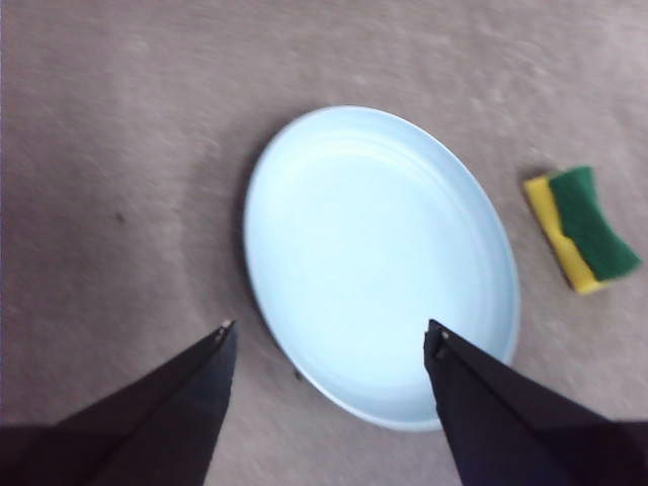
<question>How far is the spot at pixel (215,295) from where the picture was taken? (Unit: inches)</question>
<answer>9.9</answer>
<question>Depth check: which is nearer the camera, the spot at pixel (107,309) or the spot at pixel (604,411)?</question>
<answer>spot at pixel (107,309)</answer>
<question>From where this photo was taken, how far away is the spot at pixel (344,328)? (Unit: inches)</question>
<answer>10.9</answer>
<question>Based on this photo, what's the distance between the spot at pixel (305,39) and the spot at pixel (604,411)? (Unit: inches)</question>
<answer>14.9</answer>
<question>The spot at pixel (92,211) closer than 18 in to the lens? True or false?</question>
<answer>True</answer>
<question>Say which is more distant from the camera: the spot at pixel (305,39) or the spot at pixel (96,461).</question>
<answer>spot at pixel (305,39)</answer>
